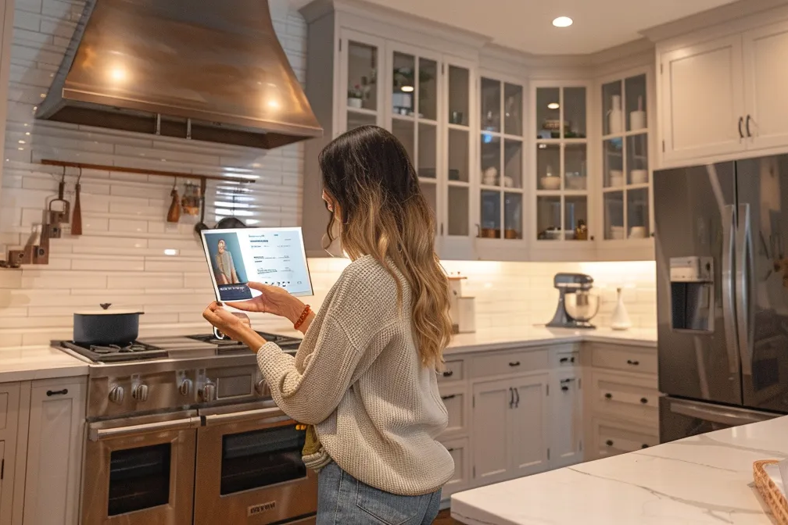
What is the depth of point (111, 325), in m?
2.725
